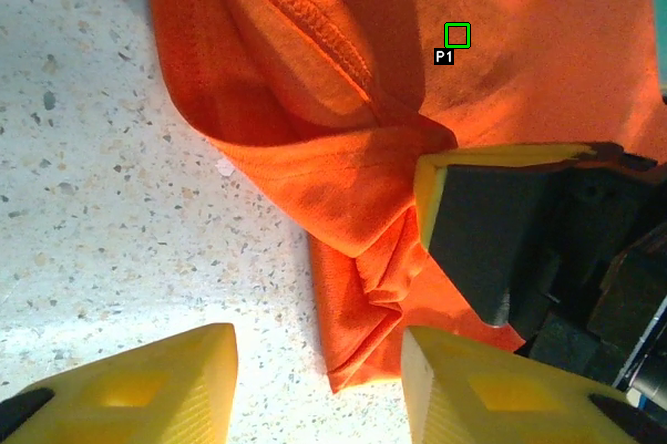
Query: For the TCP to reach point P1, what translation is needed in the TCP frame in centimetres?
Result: right by 6.9 cm, then up by 4.3 cm, then forward by 16.4 cm
